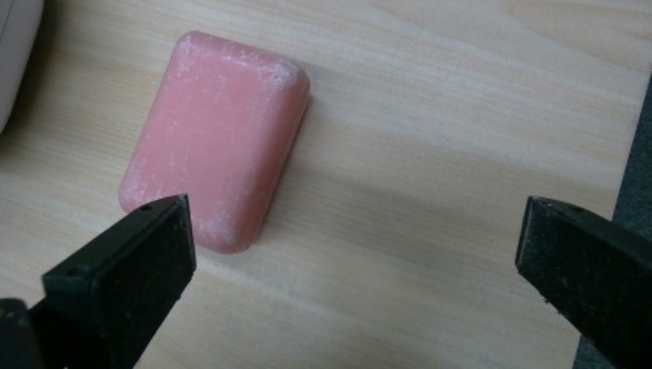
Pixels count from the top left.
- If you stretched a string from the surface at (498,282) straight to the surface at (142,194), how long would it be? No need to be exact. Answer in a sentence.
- It comes to 140 mm.
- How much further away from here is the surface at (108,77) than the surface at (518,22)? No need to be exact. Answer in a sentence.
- The surface at (108,77) sits 27 mm further back.
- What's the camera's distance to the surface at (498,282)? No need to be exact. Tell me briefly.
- Maybe 130 mm.
